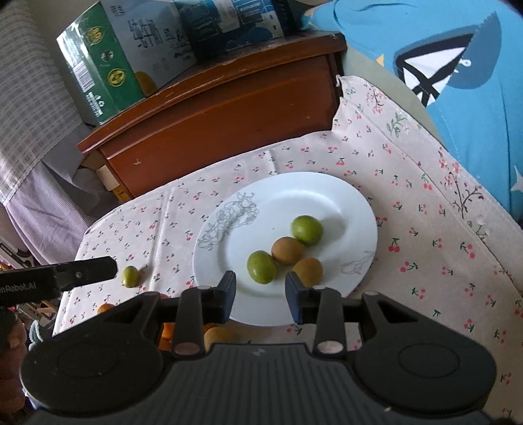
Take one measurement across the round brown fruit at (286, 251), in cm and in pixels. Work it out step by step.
Real size ≈ 2.8 cm
Endpoints: (277, 261), (297, 240)
Apparent size = sqrt((297 - 277)^2 + (261 - 240)^2) = 29 px
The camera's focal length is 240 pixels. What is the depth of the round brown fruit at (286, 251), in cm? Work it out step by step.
Distance = focal length * real size / apparent size = 240 * 2.8 / 29 = 23.2 cm
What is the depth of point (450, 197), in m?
0.170
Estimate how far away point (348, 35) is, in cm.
24.9
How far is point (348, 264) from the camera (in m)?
0.213
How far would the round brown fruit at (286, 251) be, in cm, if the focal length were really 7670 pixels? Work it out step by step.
Distance = focal length * real size / apparent size = 7670 * 2.8 / 29 = 740.6 cm
